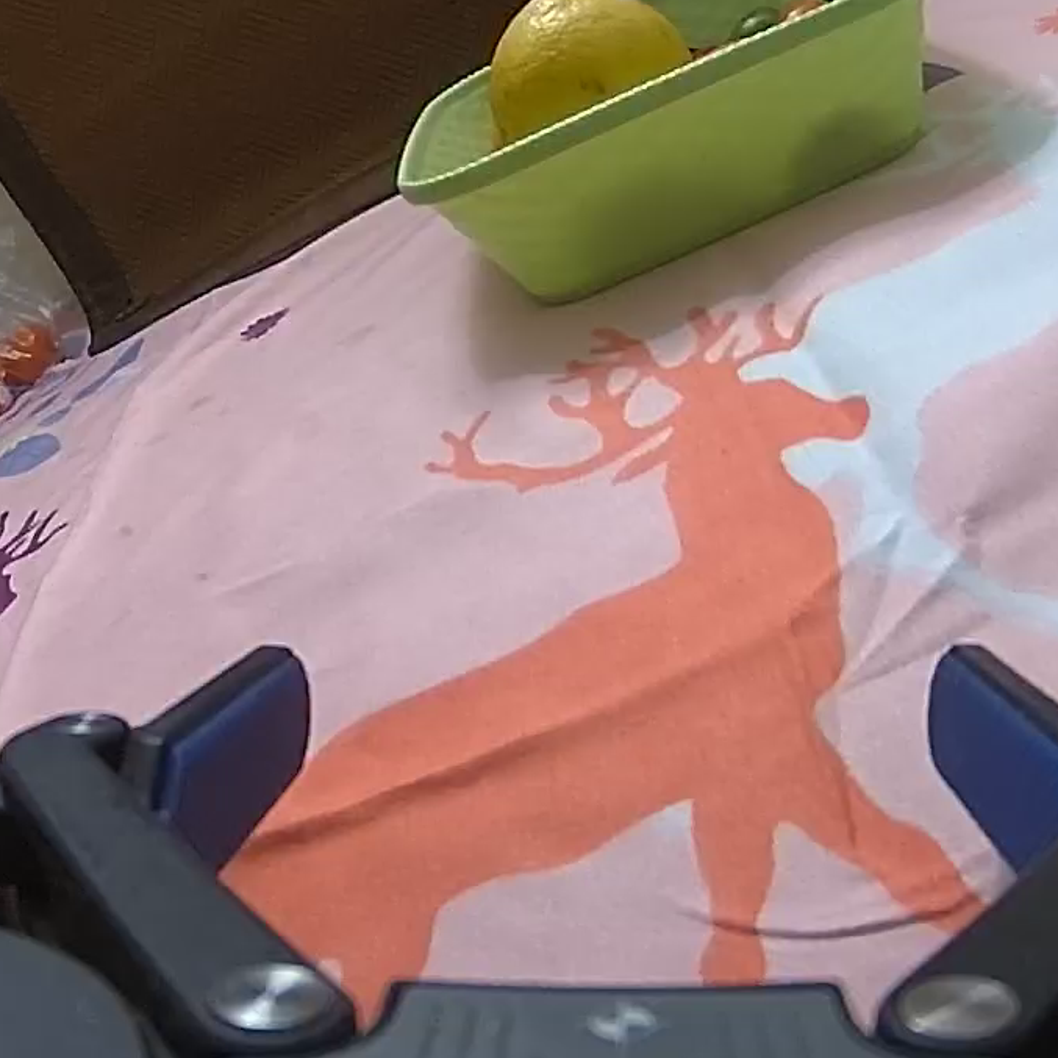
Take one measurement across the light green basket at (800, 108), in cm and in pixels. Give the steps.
Physical size: about 14.9 cm
Edges: (451, 221), (921, 5)
Size in pixels = sqrt((921 - 451)^2 + (221 - 5)^2) = 517 px
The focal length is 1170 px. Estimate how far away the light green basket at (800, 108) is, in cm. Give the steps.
Distance = focal length * physical size / size in pixels = 1170 * 14.9 / 517 = 33.7 cm
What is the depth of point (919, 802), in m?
0.166
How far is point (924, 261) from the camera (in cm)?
27.7
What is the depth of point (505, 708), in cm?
21.8
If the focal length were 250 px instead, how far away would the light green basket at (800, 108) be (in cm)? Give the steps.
Distance = focal length * physical size / size in pixels = 250 * 14.9 / 517 = 7.2 cm
